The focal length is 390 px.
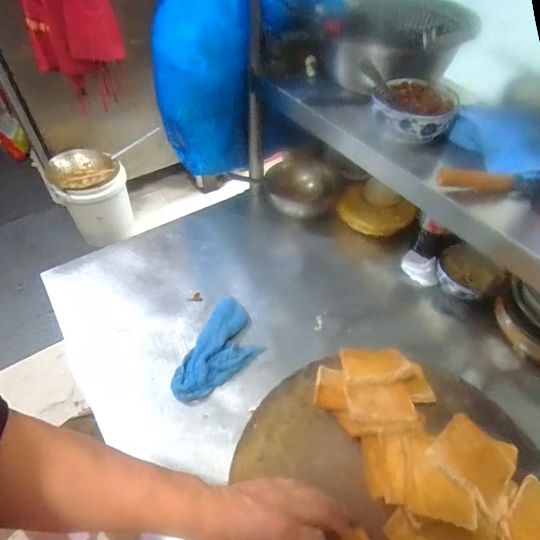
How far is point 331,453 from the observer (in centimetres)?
52.3

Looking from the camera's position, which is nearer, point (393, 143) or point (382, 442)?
point (382, 442)

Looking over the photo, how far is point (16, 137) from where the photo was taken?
2148 mm

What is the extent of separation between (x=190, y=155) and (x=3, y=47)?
4.529ft

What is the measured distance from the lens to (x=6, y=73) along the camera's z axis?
1518 millimetres

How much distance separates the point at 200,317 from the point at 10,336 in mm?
1262

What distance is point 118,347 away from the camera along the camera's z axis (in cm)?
73.5

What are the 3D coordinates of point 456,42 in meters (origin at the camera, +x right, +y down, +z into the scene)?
(0.288, -0.351, 0.600)

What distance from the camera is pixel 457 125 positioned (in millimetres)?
539

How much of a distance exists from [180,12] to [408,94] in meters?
0.388

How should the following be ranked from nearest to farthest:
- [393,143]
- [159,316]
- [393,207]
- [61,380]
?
[393,143], [159,316], [393,207], [61,380]

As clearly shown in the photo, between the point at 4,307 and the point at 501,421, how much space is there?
1.822 meters

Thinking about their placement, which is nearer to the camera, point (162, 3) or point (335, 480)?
point (335, 480)

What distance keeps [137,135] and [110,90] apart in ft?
0.753

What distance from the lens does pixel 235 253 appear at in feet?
2.750

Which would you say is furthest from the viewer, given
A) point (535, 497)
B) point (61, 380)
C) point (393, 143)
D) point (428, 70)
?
point (61, 380)

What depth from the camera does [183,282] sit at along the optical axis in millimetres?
798

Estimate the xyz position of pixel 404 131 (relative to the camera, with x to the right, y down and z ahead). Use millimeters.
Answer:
(186, -192, 538)

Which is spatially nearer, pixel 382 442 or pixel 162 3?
pixel 382 442

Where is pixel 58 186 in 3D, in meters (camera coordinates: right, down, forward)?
(-0.870, -0.341, 1.595)

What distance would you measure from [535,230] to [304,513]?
1.434ft

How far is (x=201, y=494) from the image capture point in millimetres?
396

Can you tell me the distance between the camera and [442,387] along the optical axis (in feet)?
1.881
